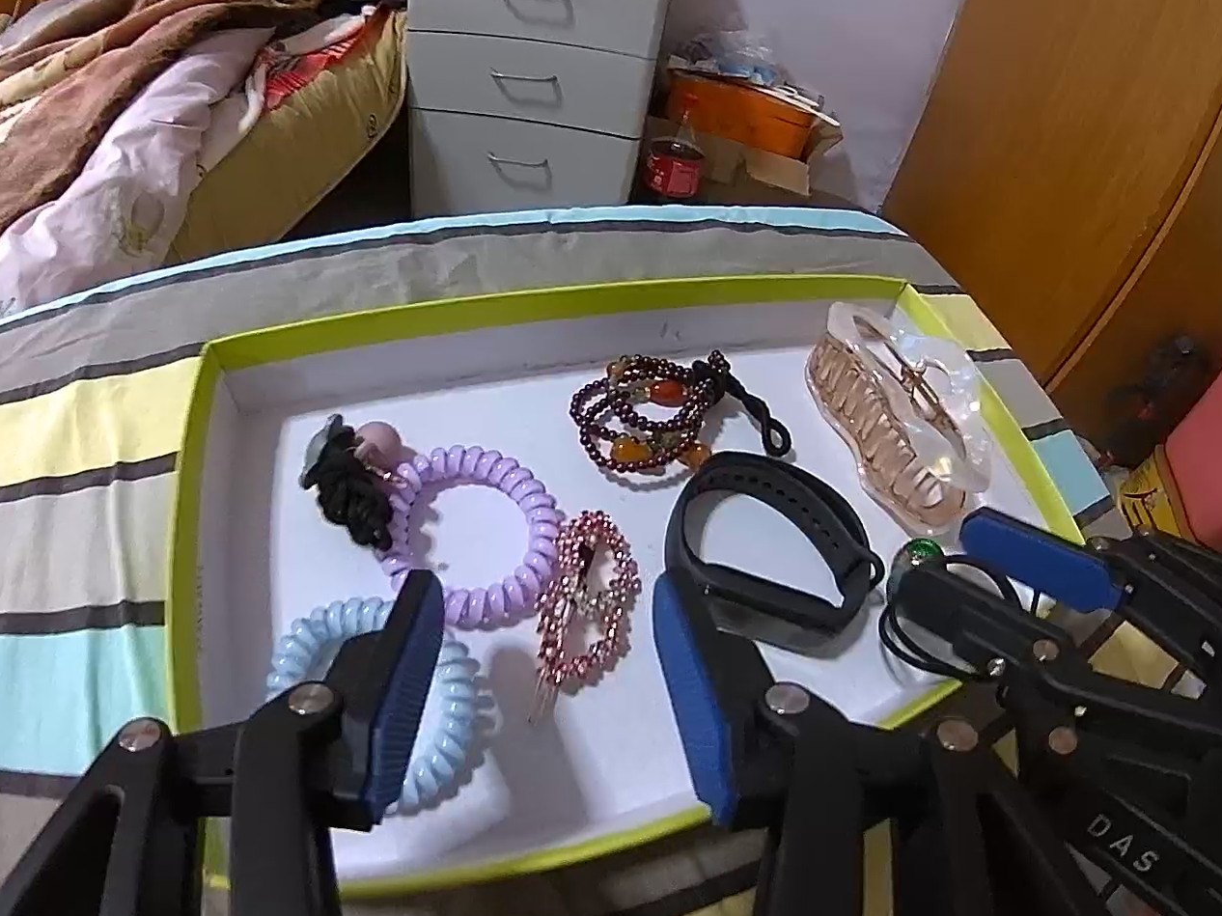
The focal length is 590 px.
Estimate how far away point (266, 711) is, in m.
0.071
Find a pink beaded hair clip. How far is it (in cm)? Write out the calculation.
Pixel: (567, 596)
Edge pixels: (538, 609), (625, 633)
Size in the image = sqrt((625 - 538)**2 + (633 - 609)**2) = 90 px
True size ~ 2.4 cm
Depth = focal length * true size / size in the image = 590 * 2.4 / 90 = 15.7 cm
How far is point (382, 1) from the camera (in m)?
0.755
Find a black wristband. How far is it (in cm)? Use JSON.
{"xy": [776, 484], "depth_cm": 17.2}
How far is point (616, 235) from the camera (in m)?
0.264
